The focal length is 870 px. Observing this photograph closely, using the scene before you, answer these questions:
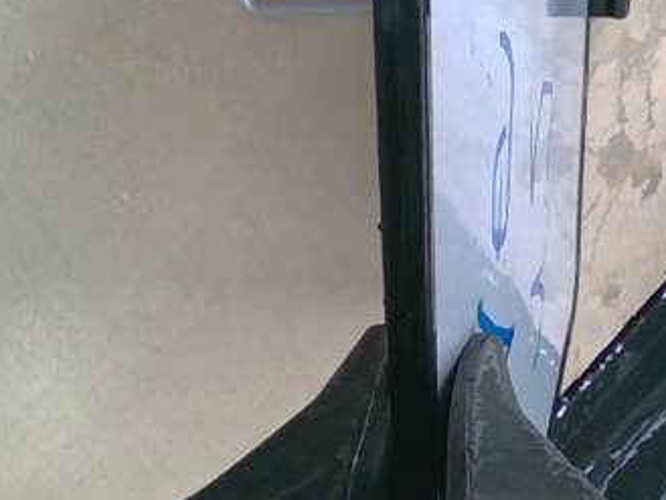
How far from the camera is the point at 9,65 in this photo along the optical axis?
0.300 metres

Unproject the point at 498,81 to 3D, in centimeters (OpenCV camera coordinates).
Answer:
(2.9, -2.9, 14.7)

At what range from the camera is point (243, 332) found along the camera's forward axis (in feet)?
1.203

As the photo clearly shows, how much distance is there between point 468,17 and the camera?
12.0 cm

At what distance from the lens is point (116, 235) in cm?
33.2

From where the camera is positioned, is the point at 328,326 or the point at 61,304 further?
the point at 328,326

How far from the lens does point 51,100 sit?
30.8cm

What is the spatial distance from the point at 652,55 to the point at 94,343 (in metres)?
0.288

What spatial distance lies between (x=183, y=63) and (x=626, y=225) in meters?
0.245

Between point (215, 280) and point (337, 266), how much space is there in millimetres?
52

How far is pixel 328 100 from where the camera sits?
349 millimetres

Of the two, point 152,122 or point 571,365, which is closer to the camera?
point 152,122

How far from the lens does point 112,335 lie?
0.344m

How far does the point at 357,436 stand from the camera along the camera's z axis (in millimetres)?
98

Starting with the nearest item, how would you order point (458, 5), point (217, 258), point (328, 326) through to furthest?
point (458, 5) → point (217, 258) → point (328, 326)

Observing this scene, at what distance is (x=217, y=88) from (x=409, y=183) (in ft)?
0.782

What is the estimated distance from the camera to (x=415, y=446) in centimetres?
11.1

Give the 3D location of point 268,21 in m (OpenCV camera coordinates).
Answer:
(-0.023, -0.086, 0.329)

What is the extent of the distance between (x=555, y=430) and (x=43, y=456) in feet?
0.827

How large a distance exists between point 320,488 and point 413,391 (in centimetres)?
3.1

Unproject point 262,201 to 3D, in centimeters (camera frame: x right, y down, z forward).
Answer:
(-2.6, -1.9, 35.1)

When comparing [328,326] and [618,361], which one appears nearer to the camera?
[328,326]

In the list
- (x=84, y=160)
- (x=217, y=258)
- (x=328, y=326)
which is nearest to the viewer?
(x=84, y=160)
